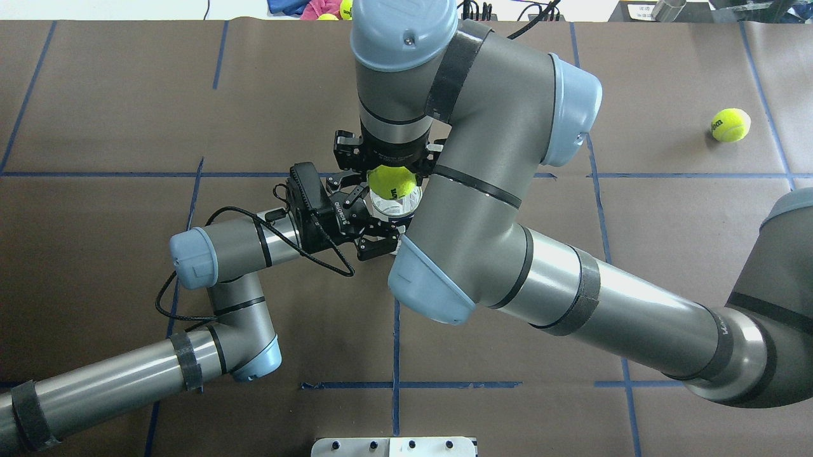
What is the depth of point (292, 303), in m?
0.802
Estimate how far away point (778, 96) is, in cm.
97.5
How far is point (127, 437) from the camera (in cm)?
71.9
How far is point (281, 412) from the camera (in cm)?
73.8
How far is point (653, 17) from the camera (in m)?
1.078
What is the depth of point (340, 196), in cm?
65.4
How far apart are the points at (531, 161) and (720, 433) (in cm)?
70.3
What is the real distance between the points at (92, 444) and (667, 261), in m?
1.044
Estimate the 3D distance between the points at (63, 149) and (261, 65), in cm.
43.6
